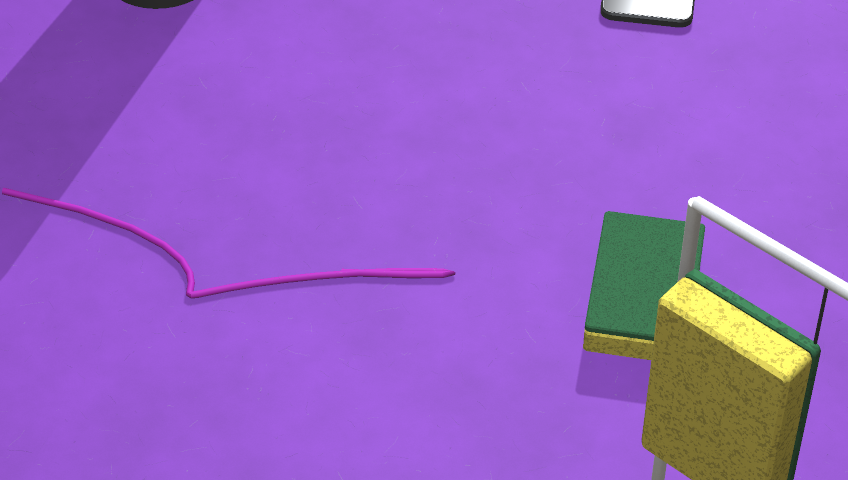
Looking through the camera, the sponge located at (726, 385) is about 0.98 meters away.
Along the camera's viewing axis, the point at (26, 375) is 1.40 meters out.
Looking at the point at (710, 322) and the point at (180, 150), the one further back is the point at (180, 150).
